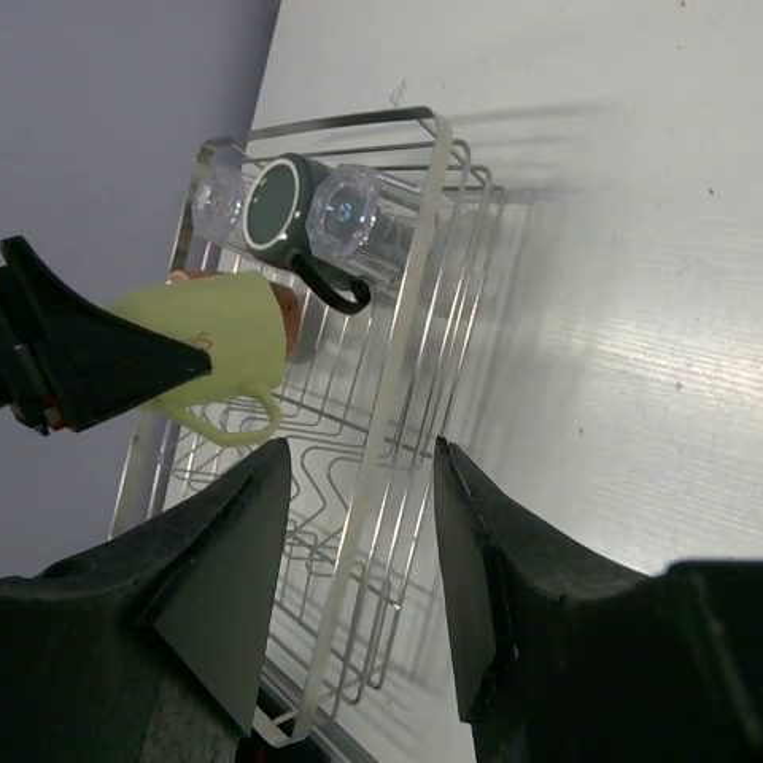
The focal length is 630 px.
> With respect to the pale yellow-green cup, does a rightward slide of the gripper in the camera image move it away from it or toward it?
away from it
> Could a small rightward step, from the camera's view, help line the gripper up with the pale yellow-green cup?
no
